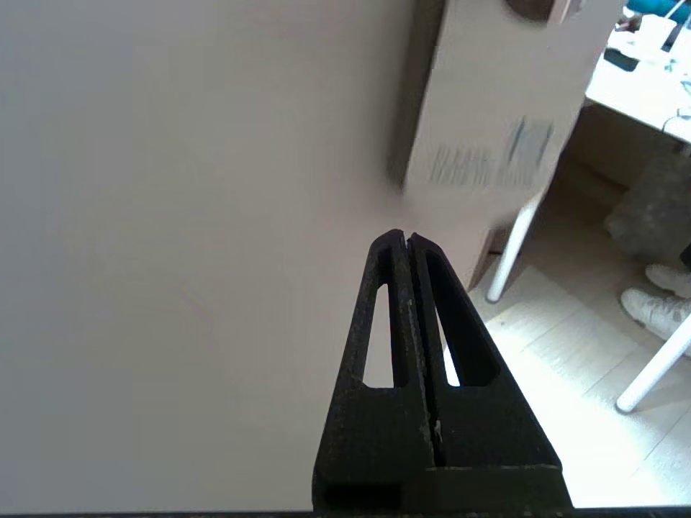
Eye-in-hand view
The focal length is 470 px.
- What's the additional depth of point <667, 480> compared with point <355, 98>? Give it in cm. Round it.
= 83
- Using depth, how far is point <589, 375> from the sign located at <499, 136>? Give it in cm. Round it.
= 126
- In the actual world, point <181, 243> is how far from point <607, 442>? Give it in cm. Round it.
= 124
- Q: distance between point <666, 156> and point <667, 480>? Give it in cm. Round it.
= 99
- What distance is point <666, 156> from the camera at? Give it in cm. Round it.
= 149
